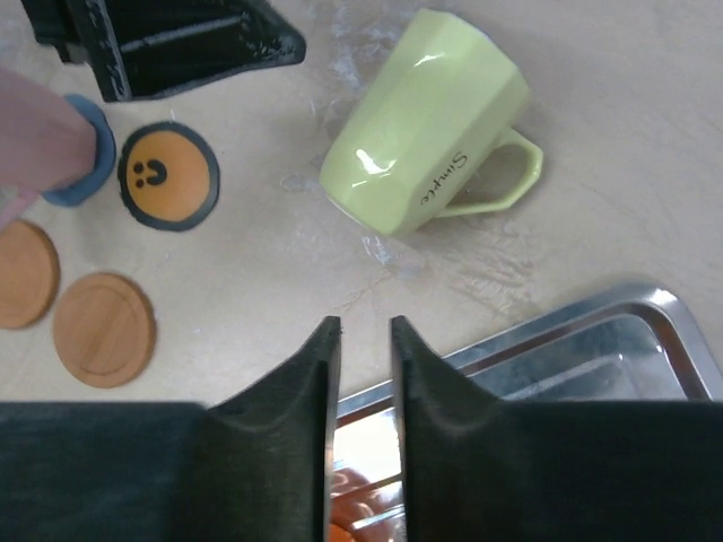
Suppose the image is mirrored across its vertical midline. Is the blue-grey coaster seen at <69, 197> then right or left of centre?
right
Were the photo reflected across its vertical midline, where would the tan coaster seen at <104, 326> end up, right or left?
right
